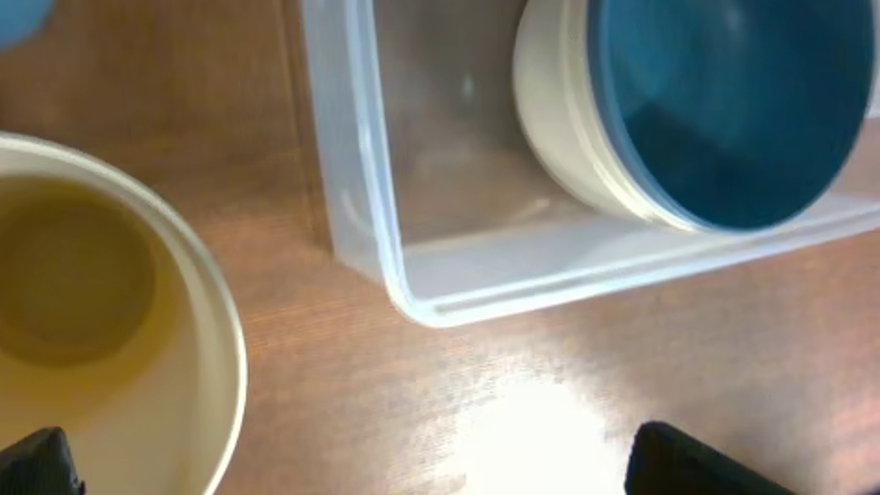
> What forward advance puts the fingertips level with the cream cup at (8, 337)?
Approximately 133 millimeters
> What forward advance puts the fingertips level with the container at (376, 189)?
Approximately 125 millimeters
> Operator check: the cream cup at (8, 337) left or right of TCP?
Left
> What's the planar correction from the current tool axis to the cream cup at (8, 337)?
145 millimeters left; 70 millimeters down
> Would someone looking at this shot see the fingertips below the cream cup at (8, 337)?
Yes
